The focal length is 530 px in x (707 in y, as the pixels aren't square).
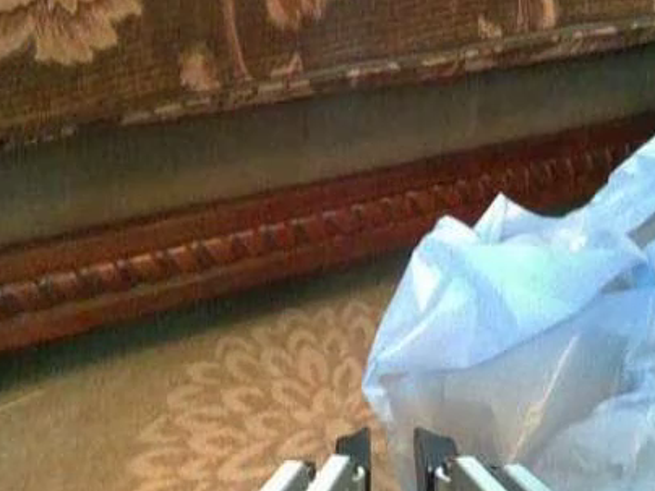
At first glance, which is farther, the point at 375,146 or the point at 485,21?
the point at 375,146

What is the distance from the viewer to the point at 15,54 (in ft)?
1.515

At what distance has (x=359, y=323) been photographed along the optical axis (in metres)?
0.718

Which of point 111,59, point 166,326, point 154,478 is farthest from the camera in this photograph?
point 166,326

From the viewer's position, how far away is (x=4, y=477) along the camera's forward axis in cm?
56.5

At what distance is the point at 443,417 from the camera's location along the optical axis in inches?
7.80

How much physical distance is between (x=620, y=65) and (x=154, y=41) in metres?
0.670

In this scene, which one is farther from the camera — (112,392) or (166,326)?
(166,326)

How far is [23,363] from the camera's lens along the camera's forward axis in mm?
713

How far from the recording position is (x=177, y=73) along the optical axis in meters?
0.505

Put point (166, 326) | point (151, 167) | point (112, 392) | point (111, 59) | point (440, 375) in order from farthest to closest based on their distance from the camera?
1. point (166, 326)
2. point (112, 392)
3. point (151, 167)
4. point (111, 59)
5. point (440, 375)

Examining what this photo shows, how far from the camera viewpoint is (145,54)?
0.492 meters

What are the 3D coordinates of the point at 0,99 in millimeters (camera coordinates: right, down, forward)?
(-273, -91, 470)

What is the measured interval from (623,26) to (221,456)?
0.616 metres

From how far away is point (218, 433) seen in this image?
0.584 metres

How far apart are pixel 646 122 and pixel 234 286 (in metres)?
0.683

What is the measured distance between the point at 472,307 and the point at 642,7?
61.2 centimetres

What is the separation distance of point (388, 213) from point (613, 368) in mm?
519

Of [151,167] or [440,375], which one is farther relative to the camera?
[151,167]

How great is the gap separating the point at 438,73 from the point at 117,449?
18.61 inches

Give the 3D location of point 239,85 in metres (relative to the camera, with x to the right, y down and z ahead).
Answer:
(-0.084, -0.116, 0.527)

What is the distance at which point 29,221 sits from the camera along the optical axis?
575mm

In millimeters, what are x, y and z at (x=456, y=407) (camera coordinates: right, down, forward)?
(49, 46, 195)
